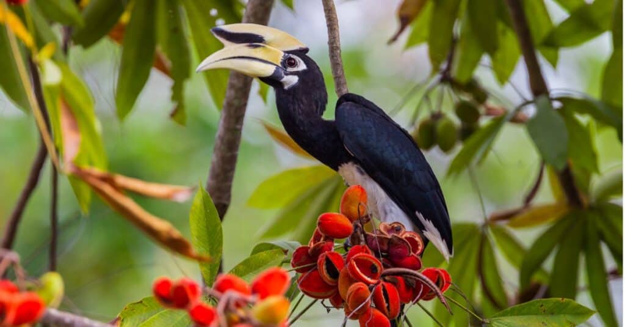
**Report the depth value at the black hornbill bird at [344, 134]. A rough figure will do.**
2.2 m.

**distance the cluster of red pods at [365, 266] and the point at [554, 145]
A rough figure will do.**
0.8 m.

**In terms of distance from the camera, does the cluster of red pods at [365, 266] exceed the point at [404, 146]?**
No.

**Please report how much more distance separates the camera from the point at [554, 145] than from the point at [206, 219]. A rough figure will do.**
0.7 m.

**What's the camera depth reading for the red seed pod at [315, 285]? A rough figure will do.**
1.8 m.

